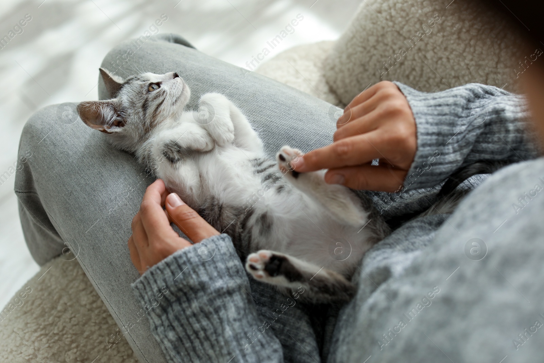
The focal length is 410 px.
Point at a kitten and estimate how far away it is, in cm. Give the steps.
Position in the image: (240, 184)
Edges: (101, 73), (356, 269)
Size in pixels = sqrt((356 - 101)**2 + (269 - 73)**2) = 322 px
Real size ~ 33.0 cm
Distance = focal length * real size / size in pixels = 410 * 33.0 / 322 = 42.0 cm
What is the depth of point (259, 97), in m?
0.48
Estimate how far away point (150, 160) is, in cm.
45.4
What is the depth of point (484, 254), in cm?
22.7
